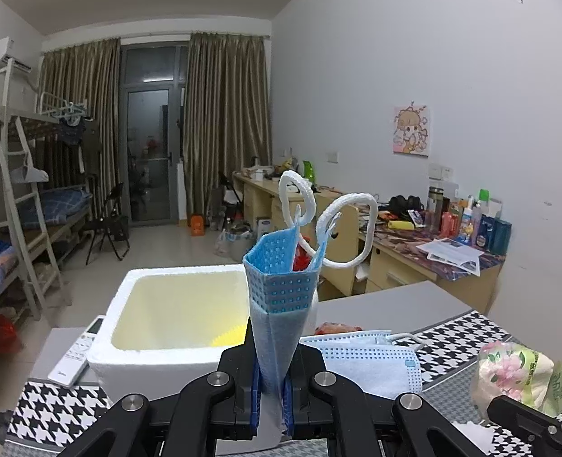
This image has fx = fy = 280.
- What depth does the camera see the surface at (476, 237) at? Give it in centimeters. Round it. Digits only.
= 102
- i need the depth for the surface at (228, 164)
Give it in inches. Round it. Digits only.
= 145
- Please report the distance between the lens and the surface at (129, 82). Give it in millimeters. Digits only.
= 3036
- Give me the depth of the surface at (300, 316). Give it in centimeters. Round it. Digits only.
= 7
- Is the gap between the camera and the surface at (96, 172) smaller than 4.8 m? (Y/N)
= Y
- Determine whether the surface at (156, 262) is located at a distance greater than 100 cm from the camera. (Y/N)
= Y
